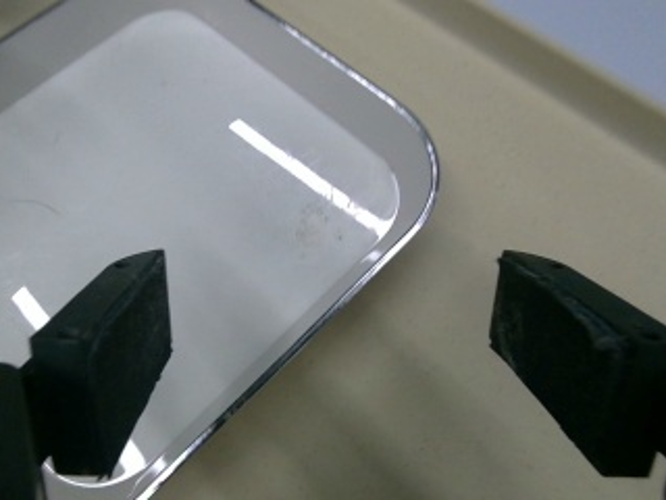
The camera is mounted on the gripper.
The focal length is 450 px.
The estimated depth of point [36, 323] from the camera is 13.0 cm.
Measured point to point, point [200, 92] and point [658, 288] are 16.1 cm apart.
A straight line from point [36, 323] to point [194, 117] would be 8.6 cm long.
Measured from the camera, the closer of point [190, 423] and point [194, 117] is point [190, 423].
